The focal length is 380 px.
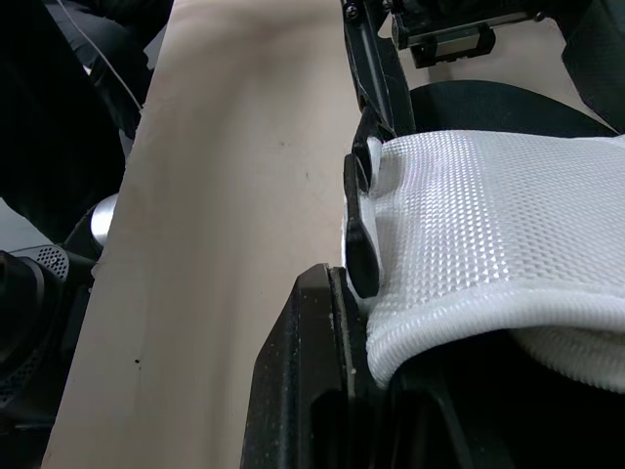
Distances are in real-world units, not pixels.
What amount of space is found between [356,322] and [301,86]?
0.612ft

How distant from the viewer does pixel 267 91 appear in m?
0.222

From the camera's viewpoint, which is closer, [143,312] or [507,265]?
[507,265]

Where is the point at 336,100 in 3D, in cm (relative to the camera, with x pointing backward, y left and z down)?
(-20.7, -1.2, -7.5)

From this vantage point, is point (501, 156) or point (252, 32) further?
point (252, 32)

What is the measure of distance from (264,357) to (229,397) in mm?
74

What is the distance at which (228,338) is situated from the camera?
14.1 centimetres

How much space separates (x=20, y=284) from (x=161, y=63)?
0.591 ft

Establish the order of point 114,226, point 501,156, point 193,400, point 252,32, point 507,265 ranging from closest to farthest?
1. point 507,265
2. point 501,156
3. point 193,400
4. point 114,226
5. point 252,32

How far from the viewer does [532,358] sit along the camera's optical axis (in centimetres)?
6.2

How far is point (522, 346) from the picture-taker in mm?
62

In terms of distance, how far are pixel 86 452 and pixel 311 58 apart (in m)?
0.224

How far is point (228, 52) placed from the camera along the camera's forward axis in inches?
9.94

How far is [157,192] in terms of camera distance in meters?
0.190

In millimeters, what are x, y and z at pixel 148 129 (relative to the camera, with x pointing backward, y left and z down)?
(-219, 95, -62)

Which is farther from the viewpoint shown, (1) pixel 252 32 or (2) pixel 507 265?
(1) pixel 252 32

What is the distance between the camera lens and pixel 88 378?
14.1 centimetres

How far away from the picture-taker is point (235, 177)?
0.186 metres

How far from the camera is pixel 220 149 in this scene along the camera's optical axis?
0.655 ft

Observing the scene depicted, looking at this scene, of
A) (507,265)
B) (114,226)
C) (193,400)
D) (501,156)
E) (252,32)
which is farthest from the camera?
(252,32)

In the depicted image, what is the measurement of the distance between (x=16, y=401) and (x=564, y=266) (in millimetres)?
311

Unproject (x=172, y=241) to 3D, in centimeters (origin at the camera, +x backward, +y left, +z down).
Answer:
(-17.1, 6.3, 0.2)

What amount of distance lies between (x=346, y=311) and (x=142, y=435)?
0.104m
